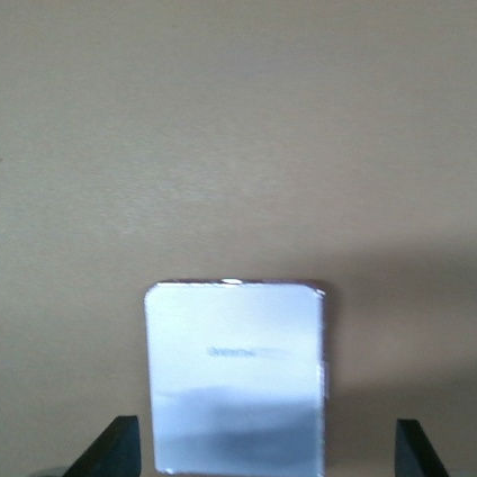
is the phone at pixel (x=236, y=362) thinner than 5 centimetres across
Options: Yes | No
No
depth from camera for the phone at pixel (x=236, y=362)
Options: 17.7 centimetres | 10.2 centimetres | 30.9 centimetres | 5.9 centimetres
17.7 centimetres
